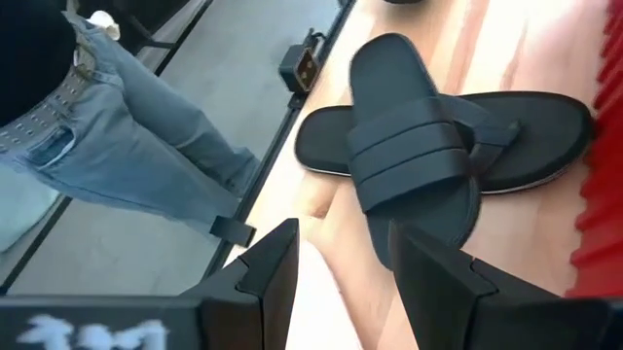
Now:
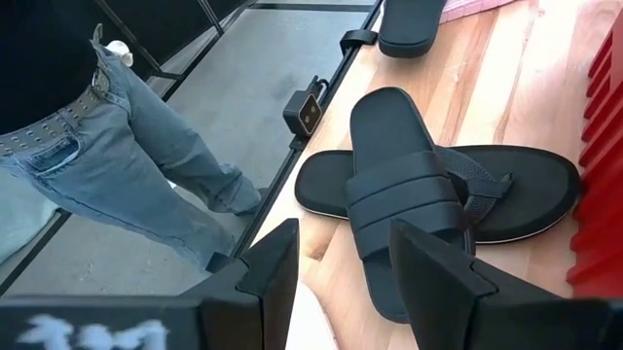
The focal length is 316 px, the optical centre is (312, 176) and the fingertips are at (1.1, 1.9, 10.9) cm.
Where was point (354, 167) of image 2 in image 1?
[355, 120]
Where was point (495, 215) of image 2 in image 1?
[503, 163]
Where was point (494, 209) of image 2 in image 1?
[502, 157]
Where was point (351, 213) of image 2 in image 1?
[353, 166]
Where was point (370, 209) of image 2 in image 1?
[372, 160]
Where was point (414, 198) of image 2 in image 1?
[418, 147]
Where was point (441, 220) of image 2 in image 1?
[446, 167]
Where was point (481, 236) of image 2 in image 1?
[488, 186]
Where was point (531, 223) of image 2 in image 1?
[541, 169]
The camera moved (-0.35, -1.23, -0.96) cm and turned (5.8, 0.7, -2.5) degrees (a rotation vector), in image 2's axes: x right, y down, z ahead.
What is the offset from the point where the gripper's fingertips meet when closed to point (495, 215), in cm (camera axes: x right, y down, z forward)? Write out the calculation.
Match in image 1: (503, 163)
Lens distortion: small
Without the rotation = (503, 163) rotated by (-5.8, -0.7, 2.5) degrees = (498, 203)
Shift in y = 203 − 215 = -12 px
Pixels from centre = 203 − 176 = 27 px
Depth = (focal length × move down − pixels from centre × move ahead) ÷ shift = (316 × (-1.23) − 27 × (-0.96)) ÷ (-12) = (-388.68 − (-25.92)) ÷ (-12) = -362.76 ÷ (-12) = 30.2 cm
Right of the camera ≈ 17.7 cm
Down from the camera ≈ 3.7 cm
From the fingertips = (right, down, depth) − fingertips = (17.7, 3.7, 30.2) − (1.1, 1.9, 10.9) = (16.6, 1.8, 19.3) cm
Would the fingertips close on that exact spot? no
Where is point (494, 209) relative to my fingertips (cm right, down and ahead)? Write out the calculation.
Match in image 1: (502, 157)
Lens distortion: small
Without the rotation = (502, 157) rotated by (-5.8, -0.7, 2.5) degrees = (497, 197)
Shift in y = 197 − 209 = -12 px
Pixels from centre = 197 − 176 = 21 px
Depth = (focal length × move down − pixels from centre × move ahead) ÷ shift = (316 × (-1.23) − 21 × (-0.96)) ÷ (-12) = (-388.68 − (-20.16)) ÷ (-12) = -368.52 ÷ (-12) = 30.7 cm
Right of the camera ≈ 17.8 cm
Down from the camera ≈ 3.2 cm
From the fingertips = (right, down, depth) − fingertips = (17.8, 3.2, 30.7) − (1.1, 1.9, 10.9) = (16.7, 1.3, 19.8) cm
Would the fingertips close on that exact spot? no
